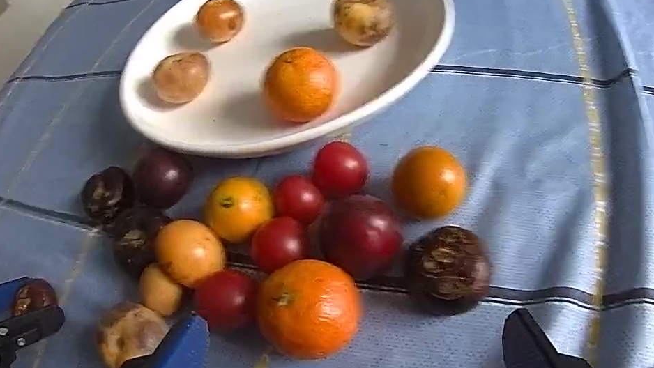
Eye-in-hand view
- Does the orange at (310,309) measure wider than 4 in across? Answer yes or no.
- no
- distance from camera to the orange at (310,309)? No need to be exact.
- 7 in
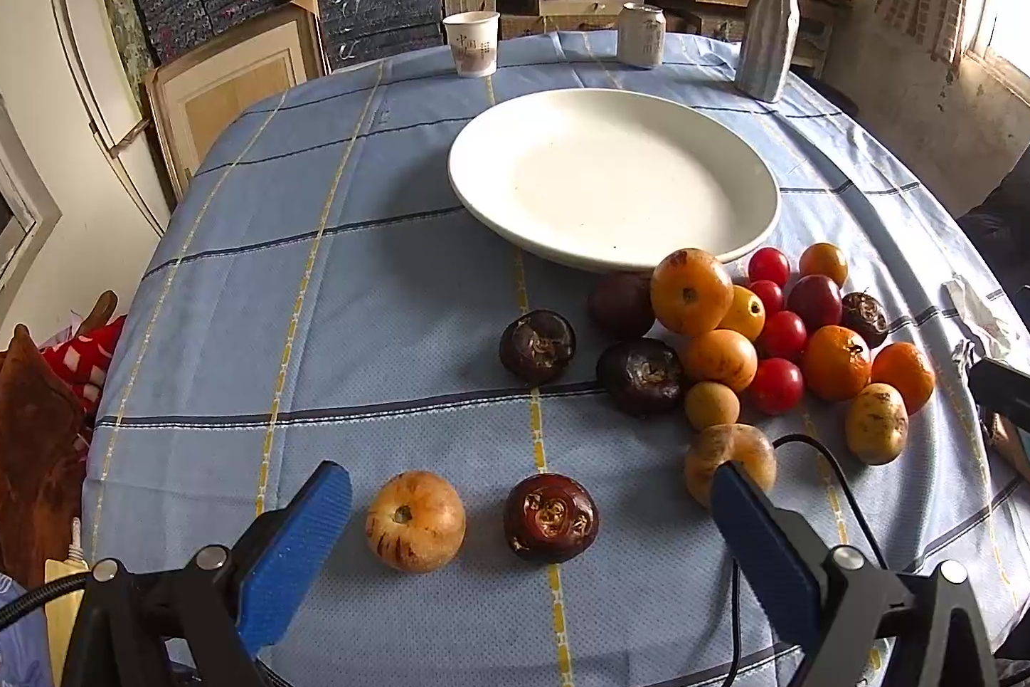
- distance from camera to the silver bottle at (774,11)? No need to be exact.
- 14 in
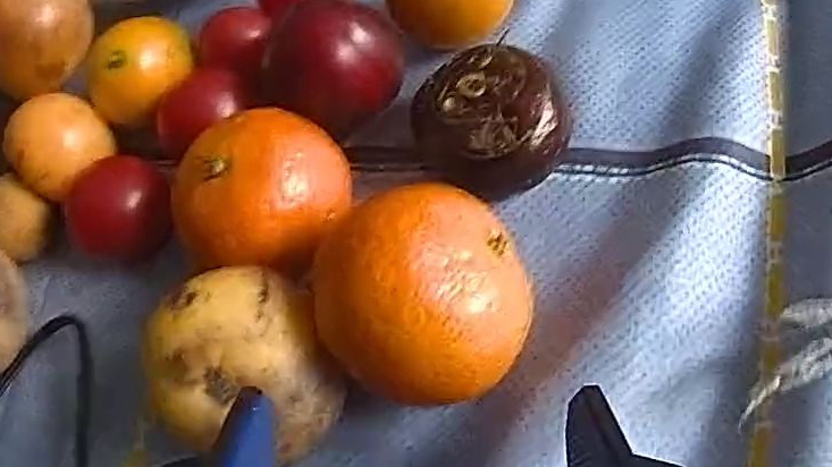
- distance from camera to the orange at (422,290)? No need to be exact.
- 5 in
